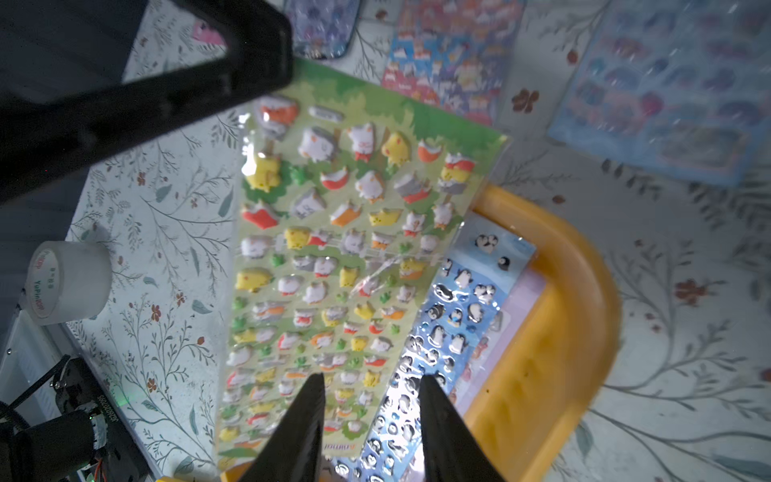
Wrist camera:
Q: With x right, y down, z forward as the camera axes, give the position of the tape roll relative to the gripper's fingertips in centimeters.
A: (-37.0, -1.0, 23.2)
